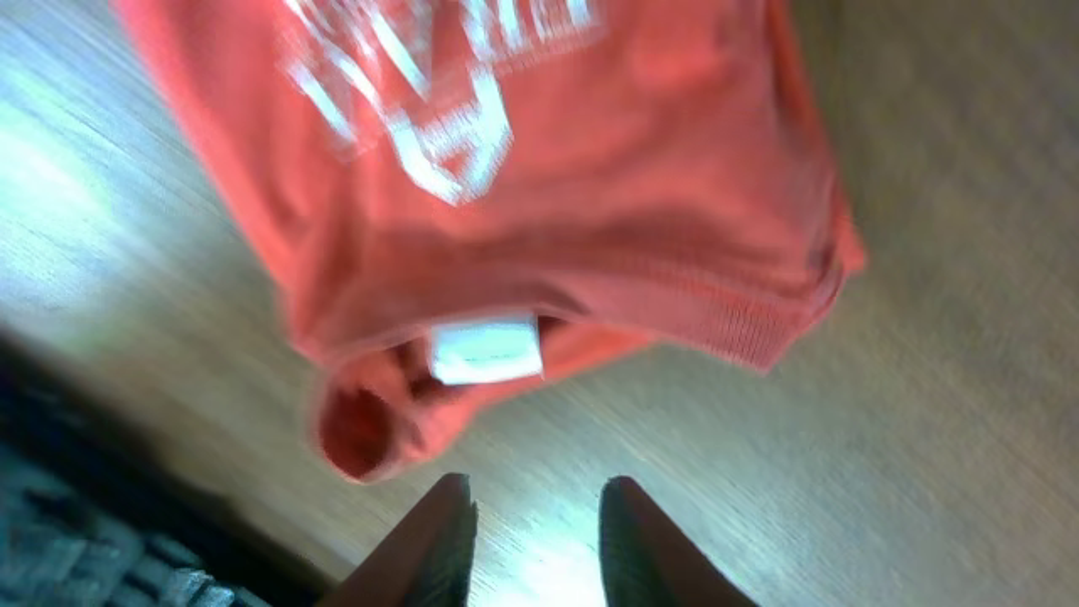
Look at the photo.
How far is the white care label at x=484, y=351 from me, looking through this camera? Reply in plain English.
About 16.6 centimeters.
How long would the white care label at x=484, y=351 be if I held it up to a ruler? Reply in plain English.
Best guess, 3.4 centimeters.
